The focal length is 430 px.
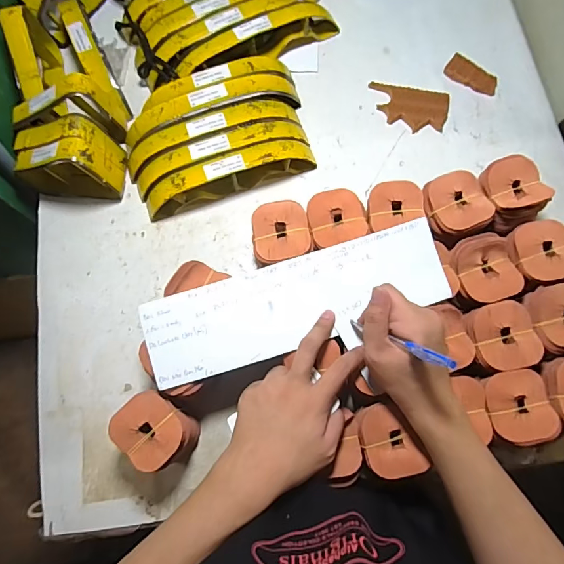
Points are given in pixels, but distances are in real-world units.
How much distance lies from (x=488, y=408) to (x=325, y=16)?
0.569 metres

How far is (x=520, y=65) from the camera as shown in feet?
2.050

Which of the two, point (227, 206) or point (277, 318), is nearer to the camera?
point (277, 318)

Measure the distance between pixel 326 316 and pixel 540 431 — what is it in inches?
9.38

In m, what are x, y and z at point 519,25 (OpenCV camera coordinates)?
(0.359, -0.388, 0.643)

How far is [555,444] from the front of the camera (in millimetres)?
493

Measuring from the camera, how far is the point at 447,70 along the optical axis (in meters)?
0.617

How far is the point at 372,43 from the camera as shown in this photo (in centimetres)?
63.8

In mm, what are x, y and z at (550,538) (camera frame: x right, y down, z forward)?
(223, 213, 353)

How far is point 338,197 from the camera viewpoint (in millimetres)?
492

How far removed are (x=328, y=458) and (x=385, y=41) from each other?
0.591 m

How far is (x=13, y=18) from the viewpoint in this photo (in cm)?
53.1

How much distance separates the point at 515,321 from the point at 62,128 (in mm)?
554

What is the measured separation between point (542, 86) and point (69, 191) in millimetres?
684

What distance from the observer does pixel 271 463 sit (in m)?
0.367

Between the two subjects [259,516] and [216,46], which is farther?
[216,46]

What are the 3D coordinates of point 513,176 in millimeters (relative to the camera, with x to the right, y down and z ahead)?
(267, -122, 490)

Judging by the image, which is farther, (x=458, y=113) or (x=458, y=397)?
(x=458, y=113)

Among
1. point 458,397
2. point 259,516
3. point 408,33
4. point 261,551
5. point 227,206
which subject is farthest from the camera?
point 408,33

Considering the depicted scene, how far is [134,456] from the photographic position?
0.426 m

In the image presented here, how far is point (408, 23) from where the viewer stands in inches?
25.50

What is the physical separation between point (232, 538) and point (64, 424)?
28.0 centimetres

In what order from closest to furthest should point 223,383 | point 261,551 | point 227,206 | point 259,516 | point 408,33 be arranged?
point 261,551, point 259,516, point 223,383, point 227,206, point 408,33
